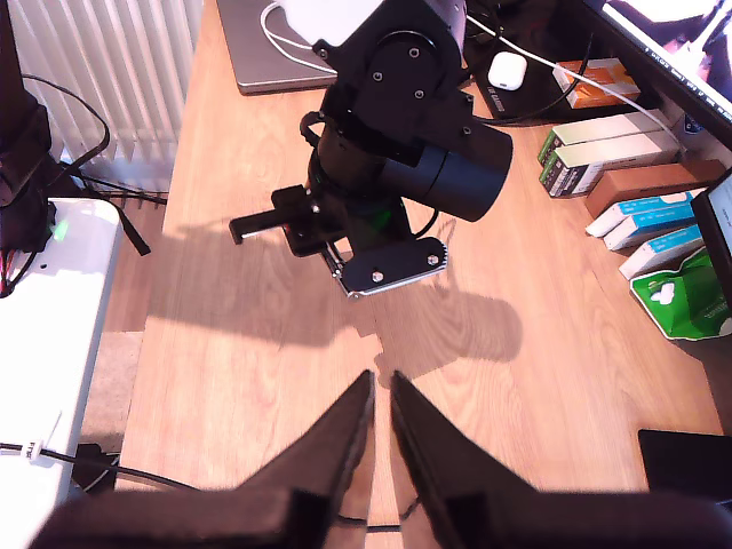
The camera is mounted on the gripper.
In this image, which is closer: point x=475, y=69 or point x=475, y=376?
[a] point x=475, y=376
[b] point x=475, y=69
a
What's the camera depth reading for point x=419, y=442?
[a] 7.3 inches
[b] 29.1 inches
[c] 14.6 inches
[d] 3.7 inches
d
Would point x=517, y=305 be farther from the viewpoint than point x=659, y=160?
[a] No
[b] Yes
a
Tell me if point x=98, y=108 is beyond 70 inches from the camera.
[a] Yes
[b] No
b
